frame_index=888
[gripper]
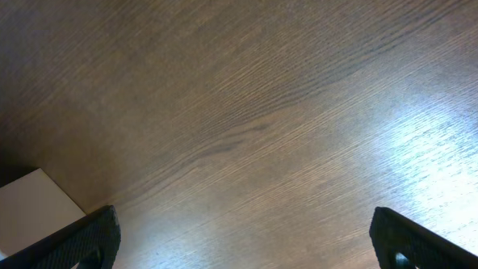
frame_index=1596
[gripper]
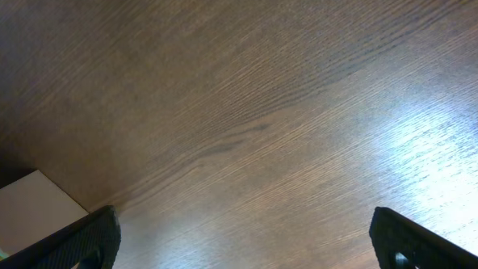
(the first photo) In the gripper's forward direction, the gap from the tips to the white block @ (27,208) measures 17.0 cm.
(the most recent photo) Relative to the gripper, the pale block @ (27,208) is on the left.
